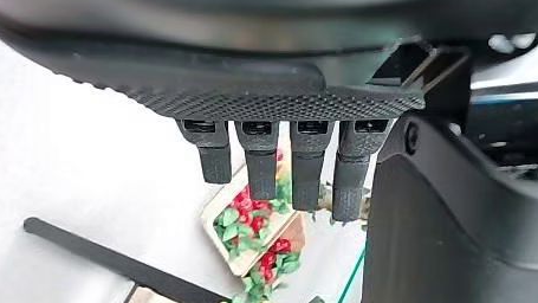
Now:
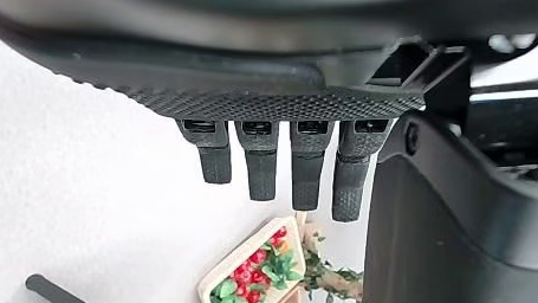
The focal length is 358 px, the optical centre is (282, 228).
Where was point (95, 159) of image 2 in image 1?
[65, 88]
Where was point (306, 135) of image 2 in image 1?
on the gripper
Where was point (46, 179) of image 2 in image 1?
[17, 115]
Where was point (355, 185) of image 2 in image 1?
on the gripper
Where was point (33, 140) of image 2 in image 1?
out of view
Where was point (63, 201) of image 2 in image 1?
[41, 138]
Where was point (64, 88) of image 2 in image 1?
hidden
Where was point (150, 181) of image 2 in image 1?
[130, 109]
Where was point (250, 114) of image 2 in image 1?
on the gripper
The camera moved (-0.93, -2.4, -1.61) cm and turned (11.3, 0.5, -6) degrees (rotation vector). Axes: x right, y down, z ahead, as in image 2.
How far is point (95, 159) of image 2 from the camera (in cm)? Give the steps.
Same point in image 1: (65, 88)
Lens distortion: small
With the camera's turn undone = (65, 88) rotated by (-11.3, -0.5, 6) degrees = (85, 144)
Shift in y = 144 - 159 = -15 px
Pixels from centre = 144 - 228 = -84 px
Depth = (focal length * move down - pixels from centre * move ahead) / shift = (358 * (-2.4) - (-84) * (-1.61)) / (-15) = (-859.2 - 135.24) / (-15) = -994.44 / (-15) = 66.3 cm
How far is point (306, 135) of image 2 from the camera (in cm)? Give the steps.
Same point in image 1: it moves with the camera, so can't triangulate
Estimated depth ≈ 11.6 cm
